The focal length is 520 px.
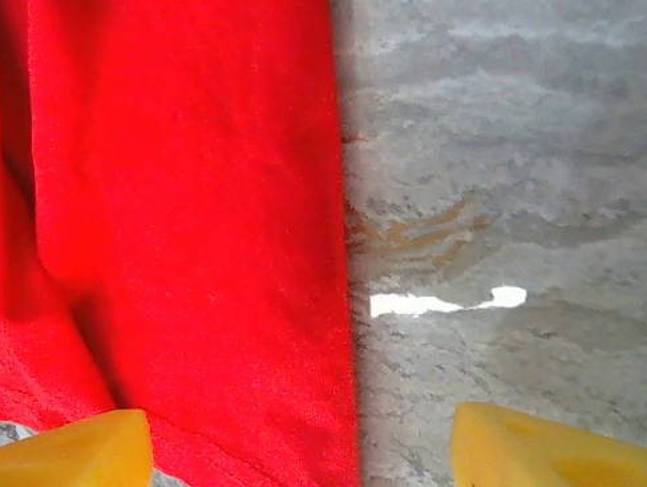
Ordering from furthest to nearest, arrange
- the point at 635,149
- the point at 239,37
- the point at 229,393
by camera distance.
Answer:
the point at 229,393 → the point at 239,37 → the point at 635,149

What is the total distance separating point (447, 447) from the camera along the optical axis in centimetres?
11.6

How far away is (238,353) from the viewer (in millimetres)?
131

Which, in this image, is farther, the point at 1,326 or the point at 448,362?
the point at 1,326

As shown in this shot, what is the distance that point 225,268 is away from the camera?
126mm

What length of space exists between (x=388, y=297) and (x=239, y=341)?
0.139 feet

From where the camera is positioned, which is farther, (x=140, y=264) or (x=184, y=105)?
(x=140, y=264)

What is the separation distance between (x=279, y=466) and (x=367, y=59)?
100 mm

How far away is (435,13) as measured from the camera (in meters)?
0.087

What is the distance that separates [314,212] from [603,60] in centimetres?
5.7

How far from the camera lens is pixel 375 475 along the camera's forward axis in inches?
5.08

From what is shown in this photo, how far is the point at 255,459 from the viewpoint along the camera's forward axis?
0.136m

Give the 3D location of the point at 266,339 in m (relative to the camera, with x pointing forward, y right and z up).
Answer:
(0.125, -0.014, -0.023)

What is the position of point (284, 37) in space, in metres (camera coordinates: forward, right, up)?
(0.098, -0.007, 0.039)

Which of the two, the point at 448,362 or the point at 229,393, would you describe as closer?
the point at 448,362

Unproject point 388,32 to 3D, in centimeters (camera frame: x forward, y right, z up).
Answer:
(9.2, 1.1, 3.7)

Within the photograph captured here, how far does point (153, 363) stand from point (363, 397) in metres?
0.066

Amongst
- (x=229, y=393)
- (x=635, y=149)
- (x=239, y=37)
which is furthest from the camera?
(x=229, y=393)

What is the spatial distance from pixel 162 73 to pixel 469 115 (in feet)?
0.225

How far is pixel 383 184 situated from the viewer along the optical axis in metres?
0.102

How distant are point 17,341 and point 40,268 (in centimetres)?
2.2

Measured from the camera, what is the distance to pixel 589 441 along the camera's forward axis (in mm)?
77

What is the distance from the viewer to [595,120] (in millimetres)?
82
